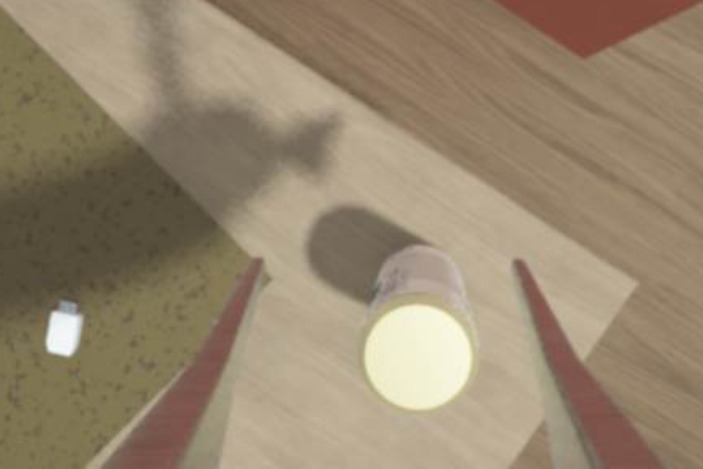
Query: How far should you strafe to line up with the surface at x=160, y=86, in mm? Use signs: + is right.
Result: -145
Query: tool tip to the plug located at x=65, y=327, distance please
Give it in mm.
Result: 322
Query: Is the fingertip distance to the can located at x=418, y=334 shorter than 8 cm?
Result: No.
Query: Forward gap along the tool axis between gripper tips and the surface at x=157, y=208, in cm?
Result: 21.0
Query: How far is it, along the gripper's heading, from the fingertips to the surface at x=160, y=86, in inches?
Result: 9.5
